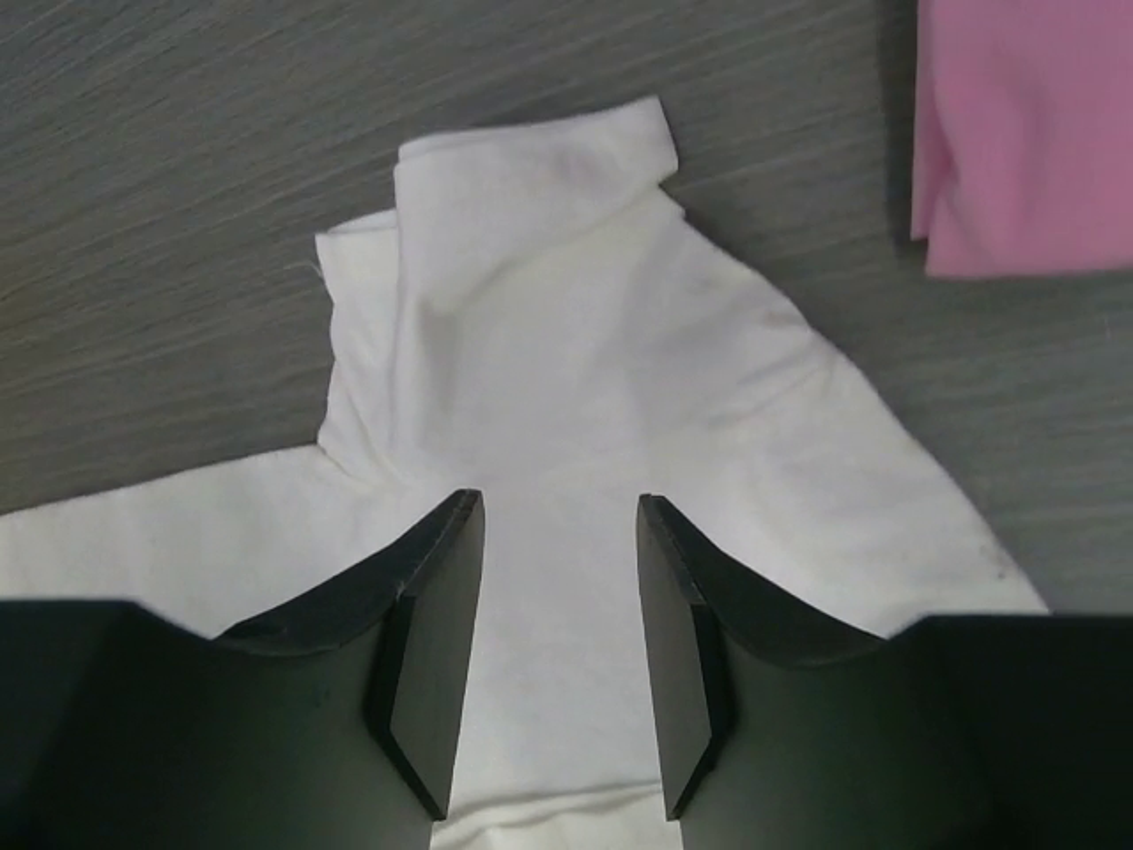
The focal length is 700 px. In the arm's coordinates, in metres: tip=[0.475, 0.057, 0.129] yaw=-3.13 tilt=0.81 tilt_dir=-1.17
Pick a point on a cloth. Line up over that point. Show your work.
Cloth: at (1024, 98)
Where the gripper would land: (674, 436)
Offset right in the image ≈ 0.093 m
Offset up in the image ≈ 0.093 m
Image right, in the arm's axes = (cos(yaw), sin(yaw)) = (cos(-3.13), sin(-3.13)) = (-1.000, -0.012)
Image up, in the arm's axes = (-sin(yaw), cos(yaw)) = (0.012, -1.000)
Move = offset right × image right + offset up × image up = 0.093 × (-1.000, -0.012) + 0.093 × (0.012, -1.000) = (-0.092, -0.094) m
Target = tip + move = (0.475, 0.057) + (-0.092, -0.094) = (0.383, -0.037) m
Distance to move = √((-0.092)² + (-0.094)²) = 0.132 m
Lined up already (within 0.02 m)? 0.132 ≥ 0.02, so no
